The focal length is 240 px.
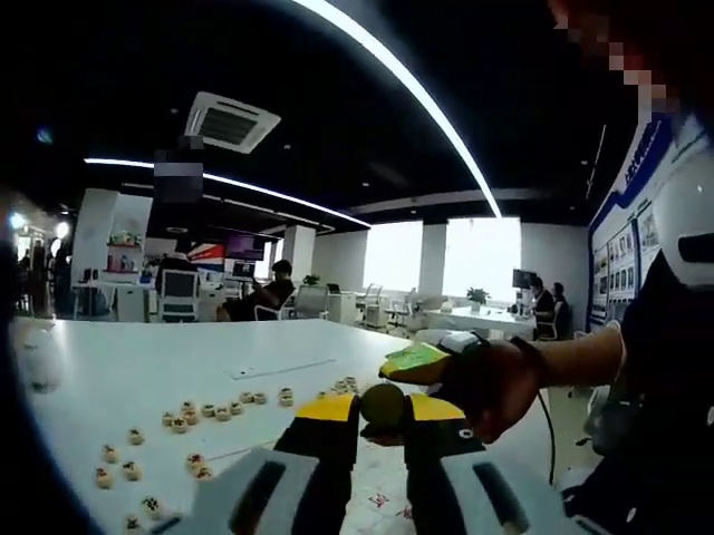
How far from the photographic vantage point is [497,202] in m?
3.566

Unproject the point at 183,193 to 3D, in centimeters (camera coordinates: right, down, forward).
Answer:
(-393.7, -197.7, 334.1)

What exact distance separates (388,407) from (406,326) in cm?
487.8

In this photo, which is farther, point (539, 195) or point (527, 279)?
point (527, 279)

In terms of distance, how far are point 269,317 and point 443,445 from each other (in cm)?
254.9

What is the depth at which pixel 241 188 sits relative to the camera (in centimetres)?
383.1

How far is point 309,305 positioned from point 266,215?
397.8cm

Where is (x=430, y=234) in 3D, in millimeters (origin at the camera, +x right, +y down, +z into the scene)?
(1240, -1215, 5053)

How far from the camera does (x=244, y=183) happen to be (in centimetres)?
326.2

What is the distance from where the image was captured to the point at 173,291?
5.951 ft

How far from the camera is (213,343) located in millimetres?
599

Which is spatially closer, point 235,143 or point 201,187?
point 235,143

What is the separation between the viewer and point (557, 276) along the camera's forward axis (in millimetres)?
3391

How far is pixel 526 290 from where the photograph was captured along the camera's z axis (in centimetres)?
366.1

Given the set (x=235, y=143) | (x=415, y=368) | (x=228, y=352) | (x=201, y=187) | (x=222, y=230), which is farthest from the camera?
(x=222, y=230)

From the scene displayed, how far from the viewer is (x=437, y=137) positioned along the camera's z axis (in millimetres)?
2273

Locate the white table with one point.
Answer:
[169,368]

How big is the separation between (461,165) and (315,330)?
10.031 feet
